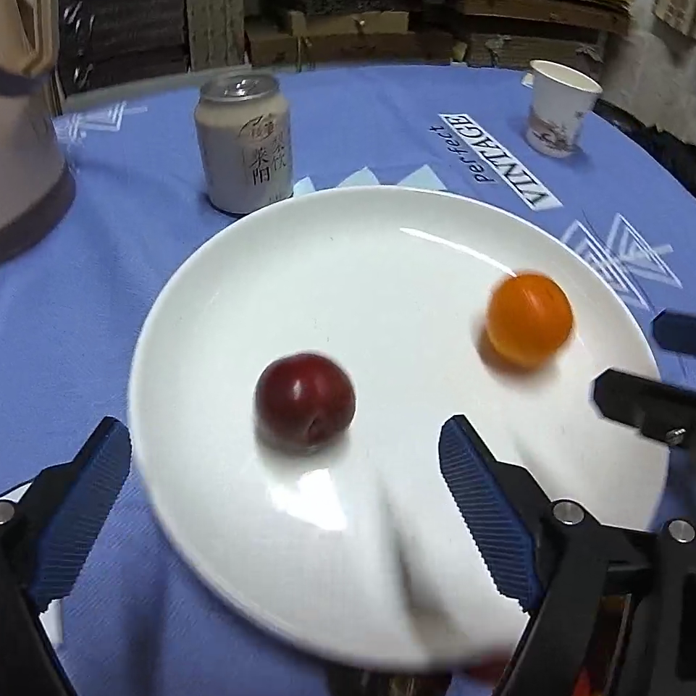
1. Any idea how wide the plum seen at (304, 401) is, in cm? Tell me briefly.
3.9 centimeters
2. Where along the depth axis is the plum seen at (304, 401), counting from the camera, in cm? Tell me briefly.
The plum seen at (304, 401) sits about 16.1 centimeters away.
